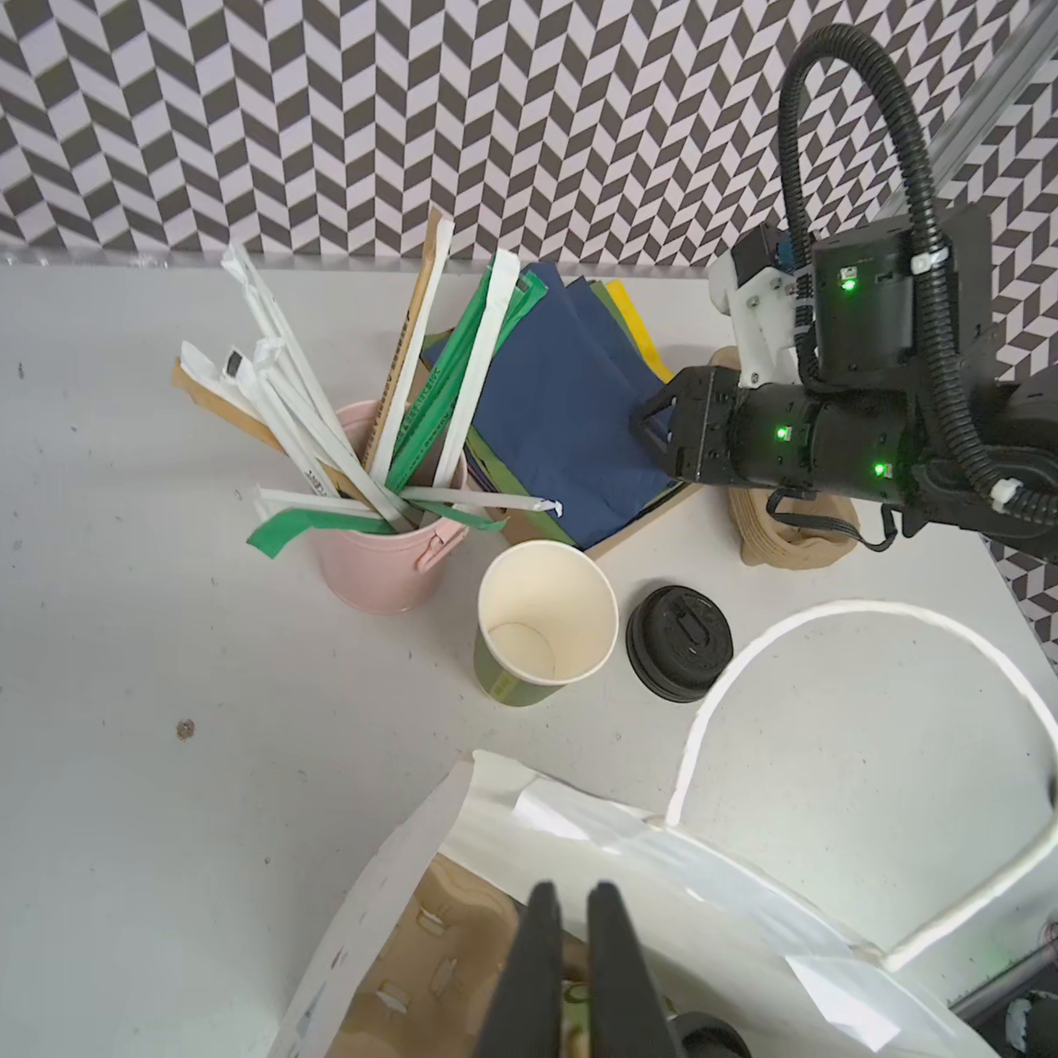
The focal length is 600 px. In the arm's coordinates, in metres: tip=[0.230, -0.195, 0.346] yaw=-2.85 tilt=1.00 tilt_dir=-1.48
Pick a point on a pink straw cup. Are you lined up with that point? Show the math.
Pink straw cup: pixel (380, 562)
Going straight down, the gripper lands at: (389, 910)
Offset right in the image ~ -0.033 m
Offset up in the image ~ 0.185 m
Image right, in the arm's axes = (cos(yaw), sin(yaw)) = (cos(-2.85), sin(-2.85)) = (-0.958, -0.287)
Image up, in the arm's axes = (-sin(yaw), cos(yaw)) = (0.287, -0.958)
Move = offset right * image right + offset up * image up = -0.033 * (-0.958, -0.287) + 0.185 * (0.287, -0.958) = (0.085, -0.168) m
Goal = tip + move = (0.230, -0.195) + (0.085, -0.168) = (0.315, -0.363) m
Length of the move = sqrt(0.085**2 + (-0.168)**2) = 0.188 m
Lined up (within 0.02 m)? 0.188 >= 0.02, so no
